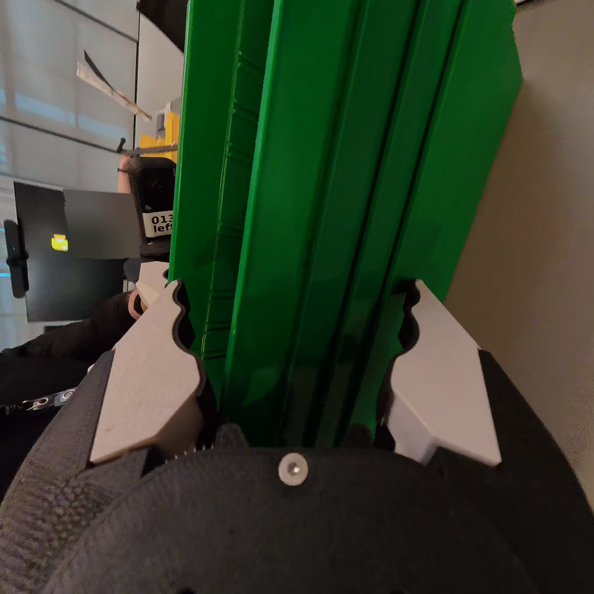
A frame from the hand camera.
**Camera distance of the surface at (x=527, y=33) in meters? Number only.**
0.16

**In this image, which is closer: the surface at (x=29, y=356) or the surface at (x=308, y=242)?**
surface at (x=308, y=242)

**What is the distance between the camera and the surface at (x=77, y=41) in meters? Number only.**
3.35

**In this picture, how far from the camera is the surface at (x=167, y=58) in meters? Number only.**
3.83

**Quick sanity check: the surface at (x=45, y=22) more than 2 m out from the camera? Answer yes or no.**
Yes

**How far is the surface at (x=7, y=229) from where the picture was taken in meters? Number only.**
2.65

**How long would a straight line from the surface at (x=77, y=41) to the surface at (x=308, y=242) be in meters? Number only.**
5.56

